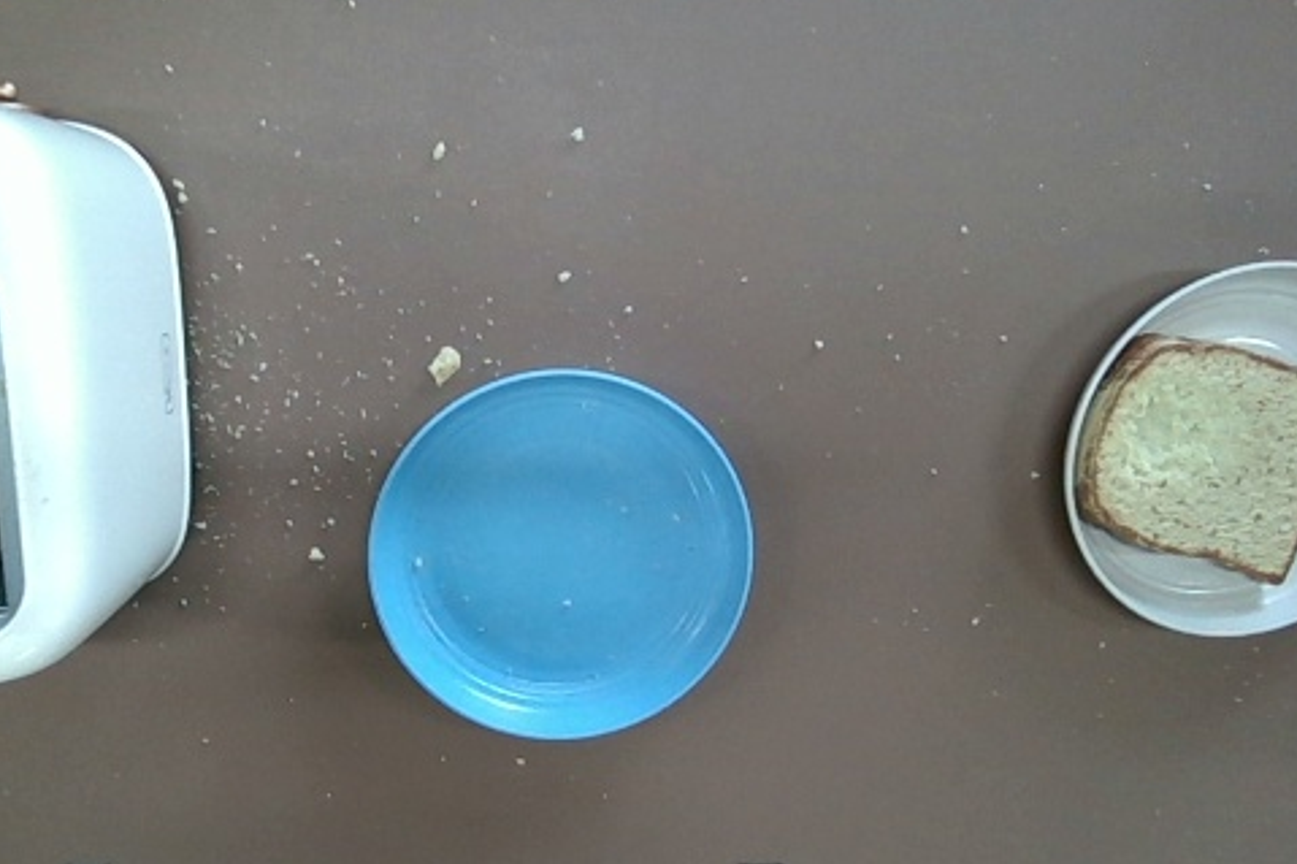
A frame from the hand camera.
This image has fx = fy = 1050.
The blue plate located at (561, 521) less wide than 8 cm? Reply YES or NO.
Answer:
NO
